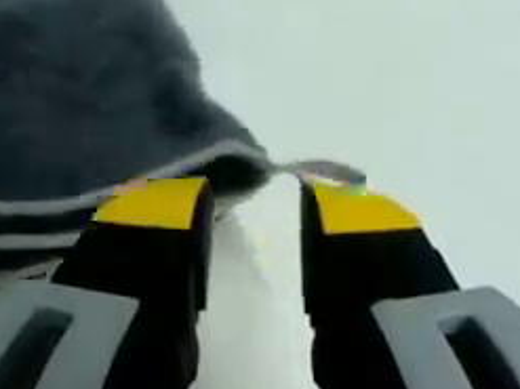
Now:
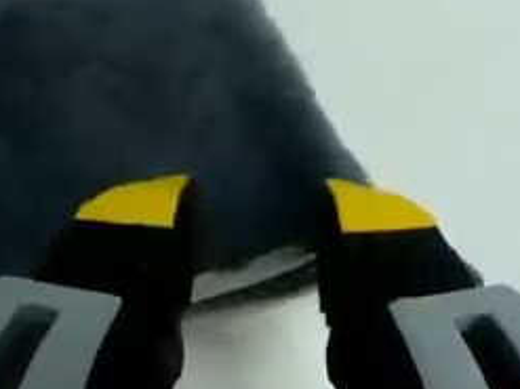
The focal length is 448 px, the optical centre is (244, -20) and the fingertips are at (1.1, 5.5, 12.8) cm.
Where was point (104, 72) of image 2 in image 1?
[42, 74]
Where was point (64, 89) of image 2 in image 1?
[10, 89]
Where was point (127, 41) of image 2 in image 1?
[56, 46]
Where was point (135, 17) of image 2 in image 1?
[62, 27]
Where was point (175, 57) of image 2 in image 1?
[94, 59]
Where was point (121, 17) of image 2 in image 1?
[51, 27]
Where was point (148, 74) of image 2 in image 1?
[73, 73]
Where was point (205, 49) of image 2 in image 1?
[120, 52]
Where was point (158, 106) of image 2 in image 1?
[82, 99]
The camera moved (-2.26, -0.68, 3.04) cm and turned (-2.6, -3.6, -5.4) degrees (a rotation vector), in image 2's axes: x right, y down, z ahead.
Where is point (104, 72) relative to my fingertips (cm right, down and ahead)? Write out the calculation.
Match in image 1: (42, 74)
Lens distortion: too large to triangulate
Depth by eye ≈ 15.0 cm
Right of the camera ≈ -5.0 cm
Down from the camera ≈ 3.3 cm
From the fingertips = (right, down, depth) - fingertips = (-5.0, 3.3, 15.0) - (1.1, 5.5, 12.8) = (-6.1, -2.2, 2.2) cm
Would closing now pinch that exact spot? no
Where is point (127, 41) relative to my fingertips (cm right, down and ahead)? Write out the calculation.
Match in image 1: (56, 46)
Lens distortion: too large to triangulate
Depth by eye ≈ 16.1 cm
Right of the camera = (x - centre x) · depth / focal length = (127 - 244) · 16.1 / 448 = -4.2 cm
Down from the camera = (y - centre y) · depth / focal length = (41 - (-20)) · 16.1 / 448 = 2.2 cm
From the fingertips = (right, down, depth) - fingertips = (-4.2, 2.2, 16.1) - (1.1, 5.5, 12.8) = (-5.3, -3.3, 3.3) cm
Would closing now pinch that exact spot? no
